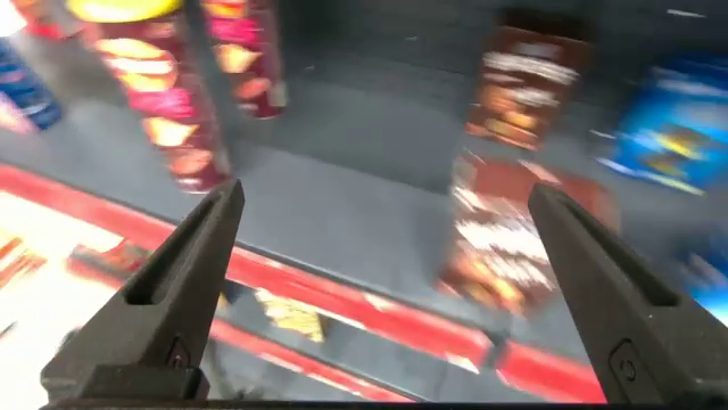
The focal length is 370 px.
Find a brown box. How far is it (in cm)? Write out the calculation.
Location: (535, 60)
Opposite edges: (481, 66), (569, 88)
Size in the image = √((569 - 481)² + (88 - 66)²) = 91 px
True size ≈ 10.1 cm
Distance = focal length · true size / size in the image = 370 · 10.1 / 91 = 41.1 cm
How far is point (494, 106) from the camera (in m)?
0.46
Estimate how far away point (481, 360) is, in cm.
36.4
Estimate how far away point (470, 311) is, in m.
0.36
